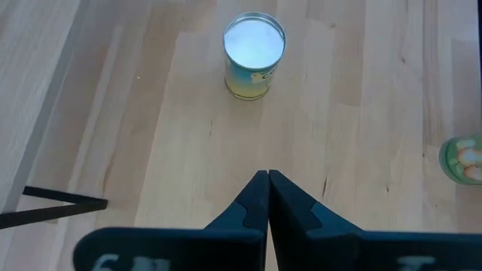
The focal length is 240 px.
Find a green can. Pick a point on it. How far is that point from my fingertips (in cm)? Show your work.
Where the fingertips would meet: at (265, 180), depth: about 11.0 cm
Green can: at (461, 150), depth: about 31.5 cm
Forward = object depth - fingertip depth = 31.5 - 11.0 = 20.5 cm
Right of the fingertips: about 27.5 cm
Down from the fingertips: about -0.2 cm
Total distance = sqrt(forward^2 + right^2 + down^2) = sqrt(20.5^2 + 27.5^2 + (-0.2)^2) = 34.3 cm
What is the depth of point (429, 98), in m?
0.36
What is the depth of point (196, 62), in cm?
35.6
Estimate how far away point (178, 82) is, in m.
0.35
